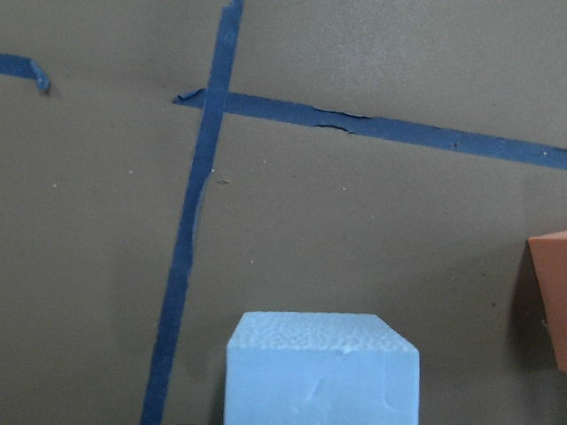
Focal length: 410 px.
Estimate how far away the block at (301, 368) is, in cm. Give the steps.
True size ~ 5.8 cm
Edges: (227, 368), (418, 368)
Size in pixels = 418 - 227 = 191 px
Distance = focal length * true size / size in pixels = 410 * 5.8 / 191 = 12.5 cm
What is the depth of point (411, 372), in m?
0.12
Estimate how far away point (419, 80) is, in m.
0.19
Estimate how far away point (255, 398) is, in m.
0.12
